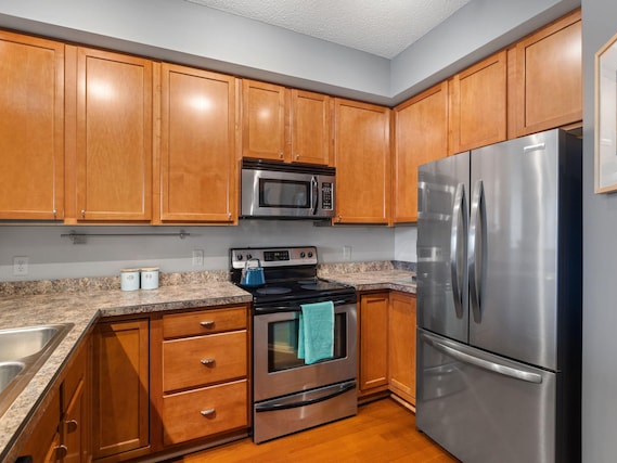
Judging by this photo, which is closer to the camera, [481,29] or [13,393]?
[13,393]

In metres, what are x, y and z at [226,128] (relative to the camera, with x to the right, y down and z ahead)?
(-0.58, -0.72, 2.29)

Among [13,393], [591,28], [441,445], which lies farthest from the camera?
[441,445]

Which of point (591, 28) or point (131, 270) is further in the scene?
point (131, 270)

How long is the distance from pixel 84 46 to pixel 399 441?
308 centimetres

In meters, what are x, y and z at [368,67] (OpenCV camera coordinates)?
(0.48, -1.32, 2.71)

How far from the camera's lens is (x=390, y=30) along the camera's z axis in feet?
7.95

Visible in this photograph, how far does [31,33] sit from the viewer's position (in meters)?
1.79

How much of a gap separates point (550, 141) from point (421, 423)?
1783mm

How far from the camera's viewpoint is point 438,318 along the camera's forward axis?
2.02m

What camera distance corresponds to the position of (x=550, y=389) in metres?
1.50

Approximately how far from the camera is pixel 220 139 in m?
2.28

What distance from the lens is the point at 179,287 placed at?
226cm

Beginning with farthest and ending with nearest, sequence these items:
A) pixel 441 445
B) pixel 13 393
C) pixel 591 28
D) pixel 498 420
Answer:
pixel 441 445
pixel 498 420
pixel 591 28
pixel 13 393

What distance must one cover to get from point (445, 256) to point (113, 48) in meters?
2.34

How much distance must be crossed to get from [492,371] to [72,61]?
2845 millimetres

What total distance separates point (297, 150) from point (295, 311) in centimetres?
121

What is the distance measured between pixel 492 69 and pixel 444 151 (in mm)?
576

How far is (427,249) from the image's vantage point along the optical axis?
2100 mm

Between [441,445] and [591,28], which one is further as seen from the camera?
[441,445]

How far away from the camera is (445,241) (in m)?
1.96

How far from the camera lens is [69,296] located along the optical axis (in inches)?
77.1

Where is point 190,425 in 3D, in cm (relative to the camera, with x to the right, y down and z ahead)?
(-69, 112, 190)
